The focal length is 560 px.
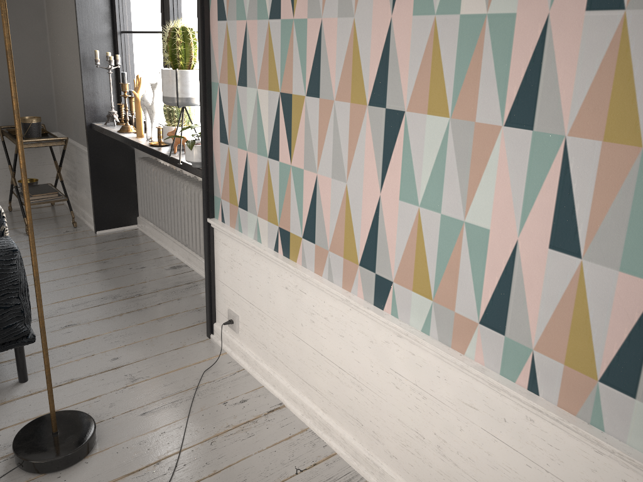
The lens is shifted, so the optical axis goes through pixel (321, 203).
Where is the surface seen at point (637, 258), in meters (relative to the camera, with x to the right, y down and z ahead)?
(0.60, 0.11, 1.06)

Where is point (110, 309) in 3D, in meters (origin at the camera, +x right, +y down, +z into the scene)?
(-1.10, 0.55, 2.88)

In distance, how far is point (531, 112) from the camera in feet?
3.89

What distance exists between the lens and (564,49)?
3.64 ft

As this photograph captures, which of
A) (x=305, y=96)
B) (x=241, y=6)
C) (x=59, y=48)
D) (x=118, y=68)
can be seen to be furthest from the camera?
(x=59, y=48)

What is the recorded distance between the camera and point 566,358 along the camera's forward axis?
3.95ft

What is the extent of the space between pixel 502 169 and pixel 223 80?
1.33 meters

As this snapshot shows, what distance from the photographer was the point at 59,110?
4.45 metres

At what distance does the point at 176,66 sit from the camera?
2.55 m

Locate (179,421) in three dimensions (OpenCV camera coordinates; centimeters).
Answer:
(-53, 81, 205)

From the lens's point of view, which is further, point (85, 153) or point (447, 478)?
point (85, 153)

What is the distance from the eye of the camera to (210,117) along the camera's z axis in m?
2.36

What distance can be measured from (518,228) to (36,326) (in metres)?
2.39

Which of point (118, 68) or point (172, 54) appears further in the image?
point (118, 68)

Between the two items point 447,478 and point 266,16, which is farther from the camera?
point 266,16

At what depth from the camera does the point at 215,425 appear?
203cm

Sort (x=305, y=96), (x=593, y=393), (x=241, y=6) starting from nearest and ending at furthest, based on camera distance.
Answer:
(x=593, y=393) < (x=305, y=96) < (x=241, y=6)

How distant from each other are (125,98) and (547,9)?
2.84 metres

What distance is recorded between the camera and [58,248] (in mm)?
3693

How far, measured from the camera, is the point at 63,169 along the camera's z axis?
4622 mm

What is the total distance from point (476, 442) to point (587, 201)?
715 millimetres

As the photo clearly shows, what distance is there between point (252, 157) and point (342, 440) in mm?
1073

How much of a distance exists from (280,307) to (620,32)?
1.49 metres
